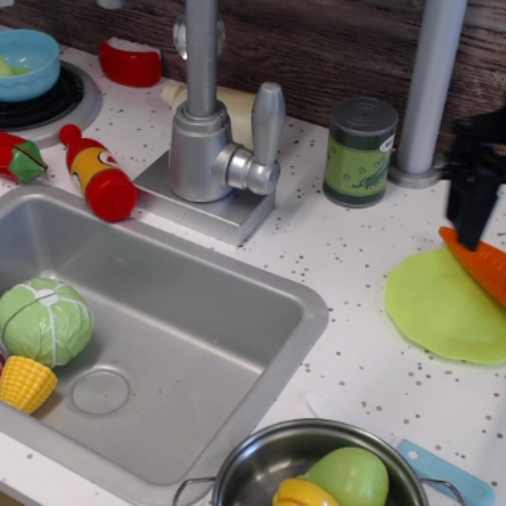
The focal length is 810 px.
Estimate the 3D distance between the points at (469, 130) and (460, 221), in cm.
4.8
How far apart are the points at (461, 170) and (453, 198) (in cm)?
3.1
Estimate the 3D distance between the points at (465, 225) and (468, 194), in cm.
1.8
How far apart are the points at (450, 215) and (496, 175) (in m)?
0.047
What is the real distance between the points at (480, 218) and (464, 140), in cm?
4.2
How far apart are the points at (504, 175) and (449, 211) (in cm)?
4.4
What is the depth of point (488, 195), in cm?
38.3
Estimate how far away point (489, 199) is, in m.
0.385
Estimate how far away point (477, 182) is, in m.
0.377
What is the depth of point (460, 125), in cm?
36.9
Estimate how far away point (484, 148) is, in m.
0.379
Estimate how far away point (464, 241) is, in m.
0.404
